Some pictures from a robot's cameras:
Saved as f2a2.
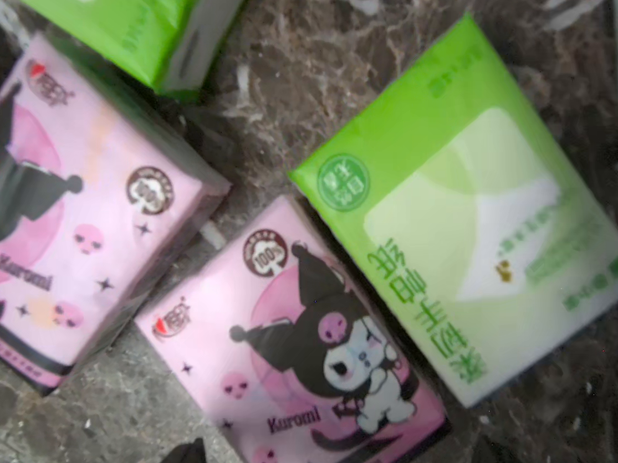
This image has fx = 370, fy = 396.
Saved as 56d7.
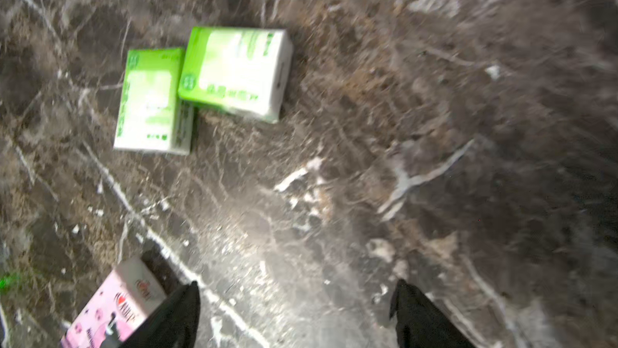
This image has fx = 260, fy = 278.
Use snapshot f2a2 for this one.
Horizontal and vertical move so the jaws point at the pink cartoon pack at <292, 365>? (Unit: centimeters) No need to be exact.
1 cm left / 2 cm up
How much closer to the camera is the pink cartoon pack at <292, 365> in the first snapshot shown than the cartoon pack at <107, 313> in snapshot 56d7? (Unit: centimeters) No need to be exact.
9 cm
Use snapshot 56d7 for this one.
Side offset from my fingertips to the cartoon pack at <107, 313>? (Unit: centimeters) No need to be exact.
13 cm left
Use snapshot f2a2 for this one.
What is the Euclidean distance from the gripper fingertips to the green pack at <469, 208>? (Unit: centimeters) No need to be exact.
about 7 cm
